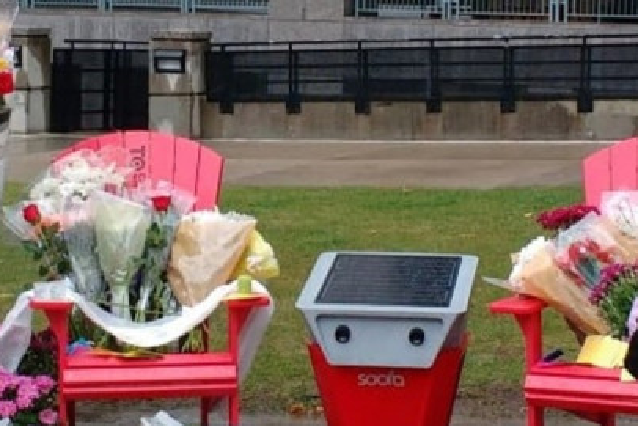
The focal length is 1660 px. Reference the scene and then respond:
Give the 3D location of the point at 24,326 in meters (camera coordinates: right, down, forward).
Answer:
(-1.07, 0.41, 6.00)

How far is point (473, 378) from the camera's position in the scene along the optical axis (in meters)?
7.62

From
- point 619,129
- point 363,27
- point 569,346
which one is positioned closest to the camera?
point 569,346

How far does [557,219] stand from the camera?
612 cm

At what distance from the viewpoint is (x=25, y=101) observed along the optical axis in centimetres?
2169

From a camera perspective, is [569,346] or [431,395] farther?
[569,346]

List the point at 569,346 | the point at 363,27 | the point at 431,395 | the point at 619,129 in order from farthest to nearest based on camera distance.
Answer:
the point at 363,27 > the point at 619,129 > the point at 569,346 > the point at 431,395

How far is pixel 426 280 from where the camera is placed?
5918mm

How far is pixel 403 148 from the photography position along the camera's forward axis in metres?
19.0

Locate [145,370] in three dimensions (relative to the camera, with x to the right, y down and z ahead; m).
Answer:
(-0.60, 0.55, 5.73)

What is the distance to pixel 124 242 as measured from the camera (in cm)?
617

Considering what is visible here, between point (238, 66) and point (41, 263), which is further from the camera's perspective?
point (238, 66)

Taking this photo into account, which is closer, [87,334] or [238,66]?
[87,334]

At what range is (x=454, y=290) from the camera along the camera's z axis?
19.0ft

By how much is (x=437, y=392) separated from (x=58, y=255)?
5.23 feet

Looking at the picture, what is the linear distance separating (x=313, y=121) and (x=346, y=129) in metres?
0.44

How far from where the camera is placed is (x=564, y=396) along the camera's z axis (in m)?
5.40

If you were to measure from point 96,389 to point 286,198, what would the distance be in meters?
7.94

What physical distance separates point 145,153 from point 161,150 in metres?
0.07

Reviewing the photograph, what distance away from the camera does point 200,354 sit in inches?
237

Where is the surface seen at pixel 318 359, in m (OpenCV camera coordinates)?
(0.00, 0.50, 5.72)

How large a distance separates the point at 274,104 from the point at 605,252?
1516cm

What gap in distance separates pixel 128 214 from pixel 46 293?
1.53 ft
